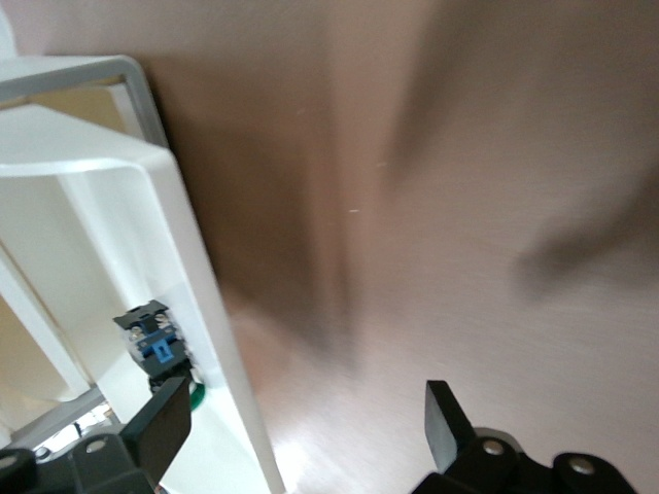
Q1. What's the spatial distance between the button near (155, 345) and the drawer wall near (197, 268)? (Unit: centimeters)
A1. 11.9 cm

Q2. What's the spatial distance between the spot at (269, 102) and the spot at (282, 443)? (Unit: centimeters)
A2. 44.7 cm

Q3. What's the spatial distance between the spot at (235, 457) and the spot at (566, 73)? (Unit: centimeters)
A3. 36.1 cm

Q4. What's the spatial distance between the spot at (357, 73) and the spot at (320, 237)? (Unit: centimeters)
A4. 10.4 cm

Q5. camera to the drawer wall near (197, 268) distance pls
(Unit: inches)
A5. 6.8 in

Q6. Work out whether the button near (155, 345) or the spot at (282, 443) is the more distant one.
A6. the spot at (282, 443)

